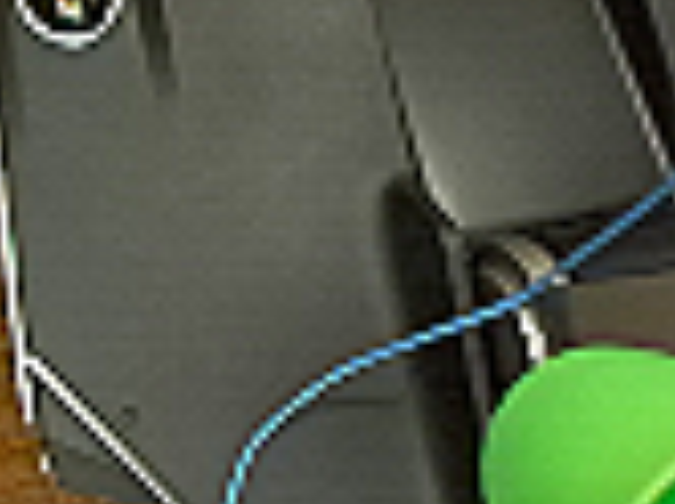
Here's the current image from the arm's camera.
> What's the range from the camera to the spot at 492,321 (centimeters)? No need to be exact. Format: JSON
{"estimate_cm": 35}
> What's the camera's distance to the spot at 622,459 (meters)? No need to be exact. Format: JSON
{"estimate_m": 0.12}
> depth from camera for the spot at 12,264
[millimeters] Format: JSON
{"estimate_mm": 398}
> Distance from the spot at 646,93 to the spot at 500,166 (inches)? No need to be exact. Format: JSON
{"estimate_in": 5}
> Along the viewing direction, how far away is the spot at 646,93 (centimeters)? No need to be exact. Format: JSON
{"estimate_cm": 50}
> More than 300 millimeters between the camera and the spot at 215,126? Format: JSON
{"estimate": true}
